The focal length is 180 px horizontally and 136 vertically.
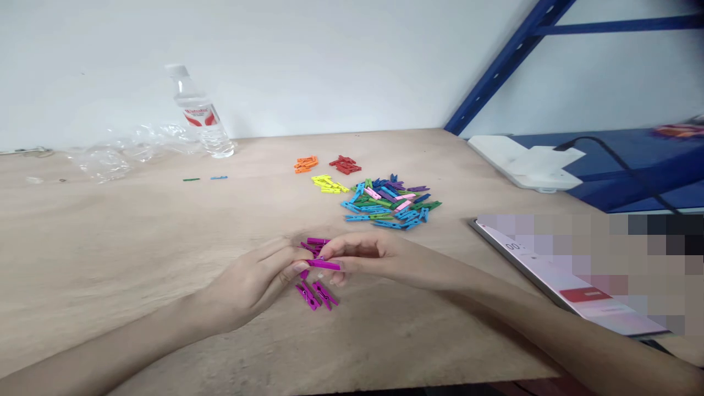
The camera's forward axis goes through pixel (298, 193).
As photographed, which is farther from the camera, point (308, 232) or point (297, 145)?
point (297, 145)

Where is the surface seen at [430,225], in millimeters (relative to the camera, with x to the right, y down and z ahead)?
(197, 63, 262)

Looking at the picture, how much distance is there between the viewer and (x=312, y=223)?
0.909 ft

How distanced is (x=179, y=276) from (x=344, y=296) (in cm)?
21.0

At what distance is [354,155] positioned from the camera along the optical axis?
422 millimetres

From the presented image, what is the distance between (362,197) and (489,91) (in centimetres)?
50.4

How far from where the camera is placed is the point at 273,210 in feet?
0.998

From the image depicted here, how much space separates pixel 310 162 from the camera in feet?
1.321

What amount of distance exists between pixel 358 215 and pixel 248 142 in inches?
16.25

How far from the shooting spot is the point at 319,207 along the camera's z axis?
30.3 cm

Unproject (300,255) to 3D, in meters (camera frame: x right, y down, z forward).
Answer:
(0.002, 0.075, 0.163)

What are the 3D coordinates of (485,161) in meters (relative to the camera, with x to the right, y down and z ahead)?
(0.423, -0.098, 0.397)

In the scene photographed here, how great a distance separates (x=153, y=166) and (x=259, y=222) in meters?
0.339

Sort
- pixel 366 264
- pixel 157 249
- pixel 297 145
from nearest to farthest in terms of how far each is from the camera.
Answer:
1. pixel 366 264
2. pixel 157 249
3. pixel 297 145

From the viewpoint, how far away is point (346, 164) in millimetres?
388

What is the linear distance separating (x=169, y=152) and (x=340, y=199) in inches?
17.55

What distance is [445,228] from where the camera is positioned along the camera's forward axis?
25.9 cm

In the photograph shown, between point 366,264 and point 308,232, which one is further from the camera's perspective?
point 308,232

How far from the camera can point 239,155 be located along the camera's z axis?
0.447 meters

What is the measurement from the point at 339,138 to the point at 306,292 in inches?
19.03

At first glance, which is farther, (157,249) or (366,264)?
(157,249)

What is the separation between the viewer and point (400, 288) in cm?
19.7

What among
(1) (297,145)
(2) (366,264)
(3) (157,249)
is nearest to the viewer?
(2) (366,264)
